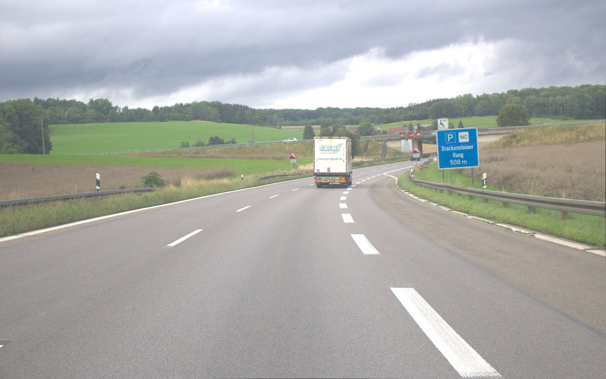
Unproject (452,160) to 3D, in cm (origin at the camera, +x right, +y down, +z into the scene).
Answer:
(923, -153, 6595)

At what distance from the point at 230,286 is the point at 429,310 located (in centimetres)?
328

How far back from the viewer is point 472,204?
39706mm

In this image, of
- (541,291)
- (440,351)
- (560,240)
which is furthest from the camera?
(560,240)

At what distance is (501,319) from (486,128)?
55727mm

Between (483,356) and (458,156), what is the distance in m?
57.6

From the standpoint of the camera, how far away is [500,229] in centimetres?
2747

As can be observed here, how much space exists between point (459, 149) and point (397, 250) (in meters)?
46.1

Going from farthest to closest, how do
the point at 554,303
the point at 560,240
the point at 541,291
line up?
the point at 560,240, the point at 541,291, the point at 554,303

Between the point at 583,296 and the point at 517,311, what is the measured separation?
59.6 inches

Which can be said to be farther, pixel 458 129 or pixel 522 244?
pixel 458 129

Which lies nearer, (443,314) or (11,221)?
(443,314)

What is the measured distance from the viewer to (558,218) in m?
27.2

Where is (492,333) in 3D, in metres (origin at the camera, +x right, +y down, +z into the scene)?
(1.84, 1.40, 10.36)

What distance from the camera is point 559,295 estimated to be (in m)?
13.3

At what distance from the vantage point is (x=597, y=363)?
8.64 metres

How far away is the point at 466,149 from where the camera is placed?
65.8 m

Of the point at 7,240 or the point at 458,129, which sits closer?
the point at 7,240

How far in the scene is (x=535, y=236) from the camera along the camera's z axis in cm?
2429

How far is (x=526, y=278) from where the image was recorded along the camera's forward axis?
50.3 feet

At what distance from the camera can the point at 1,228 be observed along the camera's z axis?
23877mm

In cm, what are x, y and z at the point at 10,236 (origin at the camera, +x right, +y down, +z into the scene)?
(-648, 113, 2411)

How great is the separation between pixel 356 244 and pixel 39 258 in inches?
265
